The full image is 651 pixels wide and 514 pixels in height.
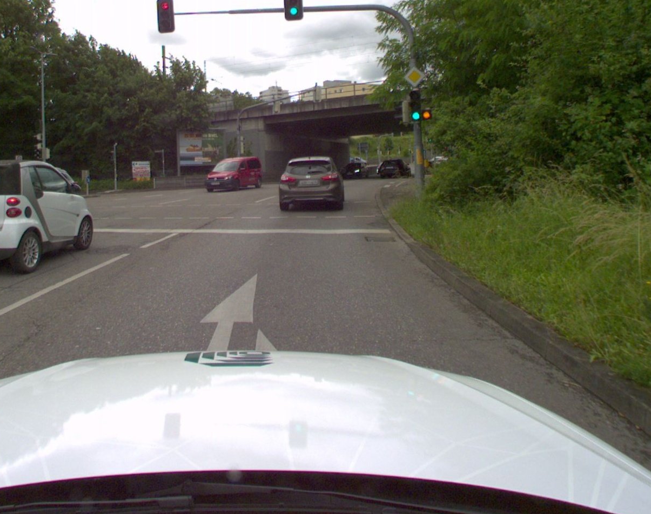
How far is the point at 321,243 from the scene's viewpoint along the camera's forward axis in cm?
921

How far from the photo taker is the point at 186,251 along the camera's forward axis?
823cm

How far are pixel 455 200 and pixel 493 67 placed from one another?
153 inches

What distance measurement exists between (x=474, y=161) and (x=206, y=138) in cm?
3129

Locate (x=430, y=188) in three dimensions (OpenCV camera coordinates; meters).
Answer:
(2.00, -1.39, 11.05)

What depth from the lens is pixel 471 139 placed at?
1084 cm

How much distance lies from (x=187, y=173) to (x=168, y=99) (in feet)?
19.0

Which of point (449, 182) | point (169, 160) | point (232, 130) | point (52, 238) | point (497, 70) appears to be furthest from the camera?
point (232, 130)

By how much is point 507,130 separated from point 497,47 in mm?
5765

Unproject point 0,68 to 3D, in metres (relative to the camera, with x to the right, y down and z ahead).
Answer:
(-29.74, -16.61, 41.42)

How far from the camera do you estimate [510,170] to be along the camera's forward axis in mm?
10327

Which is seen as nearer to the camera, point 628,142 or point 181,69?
point 628,142

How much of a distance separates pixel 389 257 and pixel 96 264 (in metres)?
4.26

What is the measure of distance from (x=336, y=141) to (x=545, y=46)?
176 feet

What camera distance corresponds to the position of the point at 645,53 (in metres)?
7.71

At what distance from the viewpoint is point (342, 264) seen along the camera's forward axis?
294 inches

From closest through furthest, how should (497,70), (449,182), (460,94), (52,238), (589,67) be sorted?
(52,238), (589,67), (449,182), (497,70), (460,94)

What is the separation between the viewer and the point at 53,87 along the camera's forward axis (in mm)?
40244

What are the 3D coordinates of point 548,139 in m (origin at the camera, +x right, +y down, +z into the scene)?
(3.27, -1.80, 8.55)

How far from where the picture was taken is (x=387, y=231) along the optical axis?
10.6 metres

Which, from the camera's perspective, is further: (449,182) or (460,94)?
(460,94)

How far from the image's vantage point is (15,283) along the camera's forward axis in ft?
19.8
